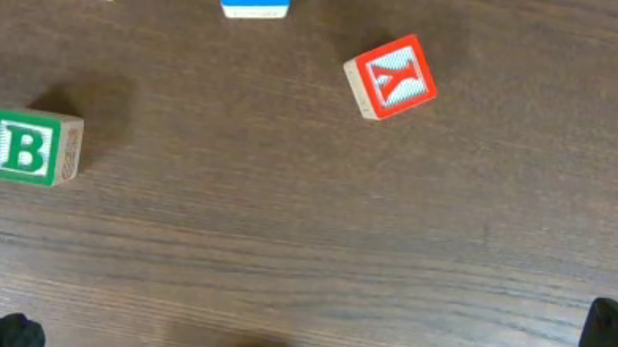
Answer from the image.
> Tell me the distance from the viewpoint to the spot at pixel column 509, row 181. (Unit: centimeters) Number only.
27.3
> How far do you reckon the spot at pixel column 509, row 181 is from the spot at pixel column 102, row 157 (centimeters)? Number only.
20.9
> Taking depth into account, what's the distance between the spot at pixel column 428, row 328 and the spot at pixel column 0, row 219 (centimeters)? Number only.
22.7
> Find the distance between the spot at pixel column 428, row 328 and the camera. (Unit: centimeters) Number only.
27.9
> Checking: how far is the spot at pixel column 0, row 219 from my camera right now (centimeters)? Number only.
25.2
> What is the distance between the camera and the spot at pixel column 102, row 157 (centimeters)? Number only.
25.2
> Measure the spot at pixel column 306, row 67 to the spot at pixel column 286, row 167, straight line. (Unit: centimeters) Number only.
5.1
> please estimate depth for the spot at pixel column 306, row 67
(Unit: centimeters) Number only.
25.6
